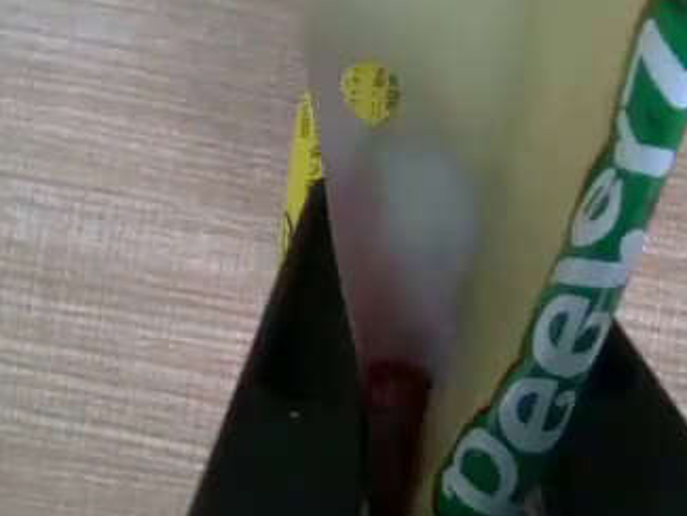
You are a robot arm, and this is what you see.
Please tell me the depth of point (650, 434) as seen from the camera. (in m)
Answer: ~0.077 meters
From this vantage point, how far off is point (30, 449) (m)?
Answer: ~0.218 meters
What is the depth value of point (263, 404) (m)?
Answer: ~0.079 meters
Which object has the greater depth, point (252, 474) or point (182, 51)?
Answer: point (182, 51)
